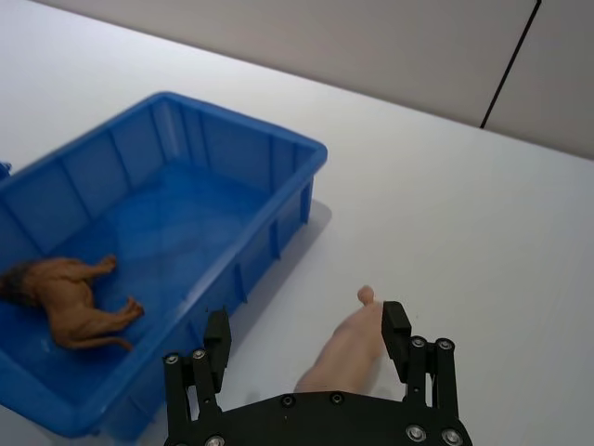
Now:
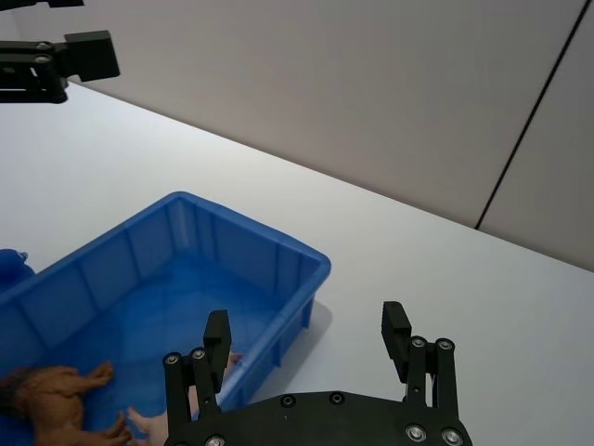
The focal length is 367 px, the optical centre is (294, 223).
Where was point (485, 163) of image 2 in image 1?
[492, 51]
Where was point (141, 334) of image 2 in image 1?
[137, 237]
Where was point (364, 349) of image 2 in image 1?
[365, 242]
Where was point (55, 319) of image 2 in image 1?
[45, 221]
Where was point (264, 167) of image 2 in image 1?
[254, 79]
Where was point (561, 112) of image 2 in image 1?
out of view
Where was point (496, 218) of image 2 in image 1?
[501, 115]
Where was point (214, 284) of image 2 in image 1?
[209, 189]
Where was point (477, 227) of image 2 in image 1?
[482, 126]
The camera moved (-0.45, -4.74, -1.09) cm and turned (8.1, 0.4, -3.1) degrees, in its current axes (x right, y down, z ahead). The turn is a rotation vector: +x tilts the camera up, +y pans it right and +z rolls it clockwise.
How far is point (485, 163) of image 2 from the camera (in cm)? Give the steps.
Match in image 1: (492, 51)
Lens distortion: small
Without the rotation = (492, 51) rotated by (-8.1, -0.4, 3.1) degrees = (486, 121)
Parallax in y = 121 - 163 = -42 px
Pixels from centre = 121 - 223 = -102 px
Depth = (focal length * move down - pixels from centre * move ahead) / parallax = (367 * (-4.74) - (-102) * (-1.09)) / (-42) = (-1739.58 - 111.18) / (-42) = -1850.76 / (-42) = 44.1 cm
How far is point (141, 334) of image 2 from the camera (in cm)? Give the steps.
Match in image 1: (137, 237)
Lens distortion: small
Without the rotation = (137, 237) rotated by (-8.1, -0.4, 3.1) degrees = (130, 281)
Parallax in y = 281 - 334 = -53 px
Pixels from centre = 281 - 223 = 58 px
Depth = (focal length * move down - pixels from centre * move ahead) / parallax = (367 * (-4.74) - 58 * (-1.09)) / (-53) = (-1739.58 - (-63.22)) / (-53) = -1676.36 / (-53) = 31.6 cm
